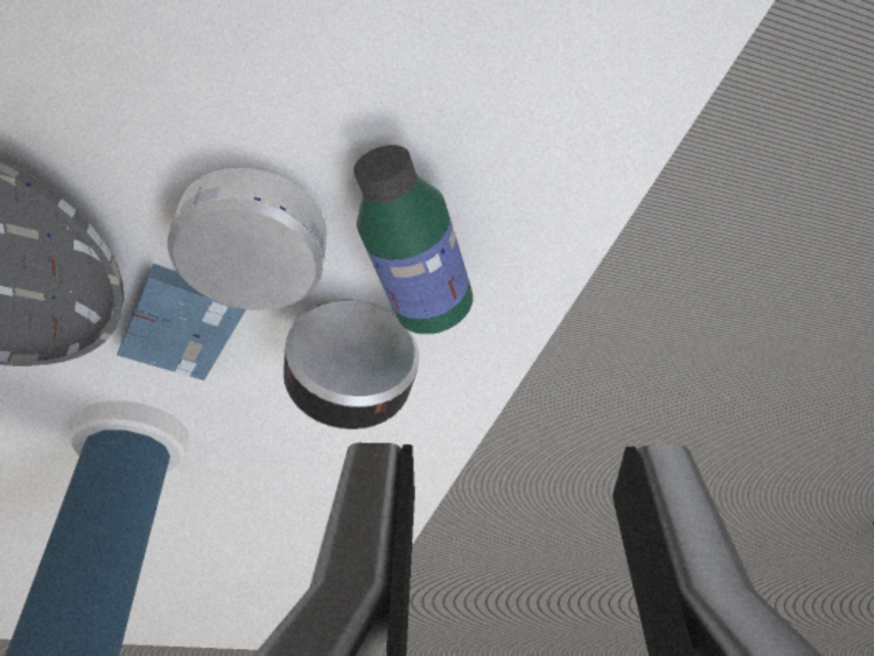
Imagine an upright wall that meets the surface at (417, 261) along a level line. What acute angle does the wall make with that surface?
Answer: 79°.
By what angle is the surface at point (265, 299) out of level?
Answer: 0°.
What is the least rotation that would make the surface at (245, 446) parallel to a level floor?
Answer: 0°.
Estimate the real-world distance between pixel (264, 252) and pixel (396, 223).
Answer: 0.079 m.
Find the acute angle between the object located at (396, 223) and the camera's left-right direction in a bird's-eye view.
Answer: 76°.
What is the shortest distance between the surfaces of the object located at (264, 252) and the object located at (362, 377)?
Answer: 0.018 m.
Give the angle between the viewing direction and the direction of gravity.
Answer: 49°.
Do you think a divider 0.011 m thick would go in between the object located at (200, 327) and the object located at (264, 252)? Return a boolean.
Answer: True
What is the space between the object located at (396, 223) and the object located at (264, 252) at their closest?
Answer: 0.023 m.
